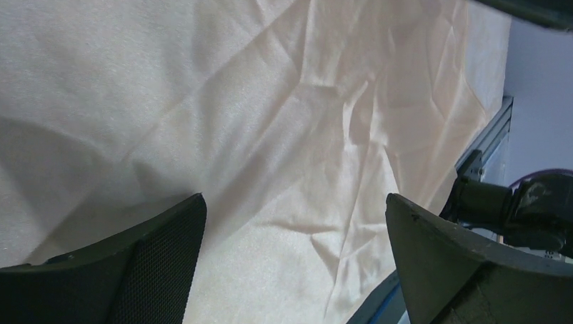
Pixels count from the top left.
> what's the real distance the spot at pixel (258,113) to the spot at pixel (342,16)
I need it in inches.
3.7 in
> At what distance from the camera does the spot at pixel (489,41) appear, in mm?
432 mm
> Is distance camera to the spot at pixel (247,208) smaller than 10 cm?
No
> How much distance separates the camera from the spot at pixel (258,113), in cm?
17.2 cm
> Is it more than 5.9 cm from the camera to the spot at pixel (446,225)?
Yes
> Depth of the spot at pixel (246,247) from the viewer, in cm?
18.5 cm
